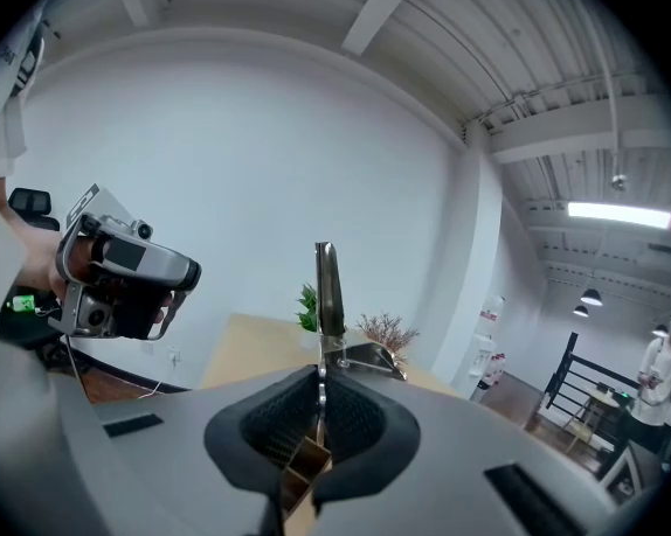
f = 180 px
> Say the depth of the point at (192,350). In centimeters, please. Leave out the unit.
79.6
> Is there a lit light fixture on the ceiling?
Yes, on the right side.
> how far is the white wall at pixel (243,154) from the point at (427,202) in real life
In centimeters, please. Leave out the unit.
133.6
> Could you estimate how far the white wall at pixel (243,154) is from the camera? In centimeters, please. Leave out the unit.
79.9
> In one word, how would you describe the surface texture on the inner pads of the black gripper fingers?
Textured
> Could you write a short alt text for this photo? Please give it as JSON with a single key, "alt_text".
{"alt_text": "Wide-angle view from a gripper holding a shiny metal object over a table with small plants, in a white-walled room with an exposed ceiling."}
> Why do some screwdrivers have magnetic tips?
A magnetic tip holds steel screws in place so they don't fall off while being positioned.
